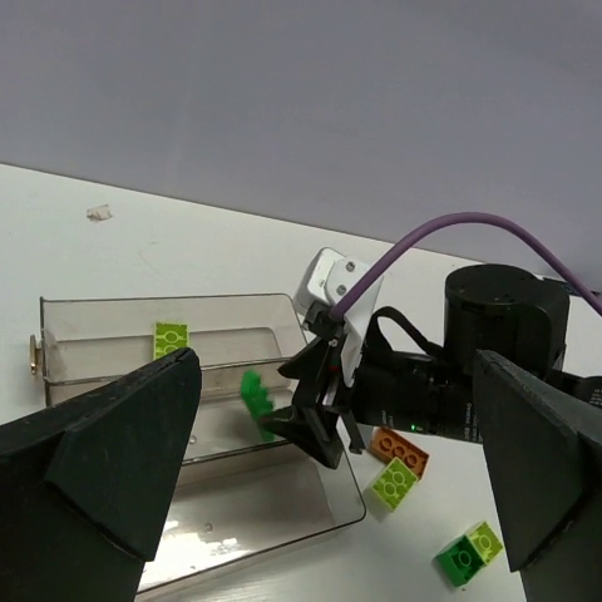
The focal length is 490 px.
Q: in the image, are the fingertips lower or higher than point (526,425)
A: Higher
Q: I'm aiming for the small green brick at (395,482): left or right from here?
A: Right
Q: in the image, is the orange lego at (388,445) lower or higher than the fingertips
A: Lower
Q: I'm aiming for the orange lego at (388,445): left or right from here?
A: Right
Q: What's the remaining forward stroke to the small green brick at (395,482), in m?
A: Approx. 0.090 meters
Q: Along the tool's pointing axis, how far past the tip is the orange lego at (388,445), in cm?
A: Approx. 13.4 centimeters
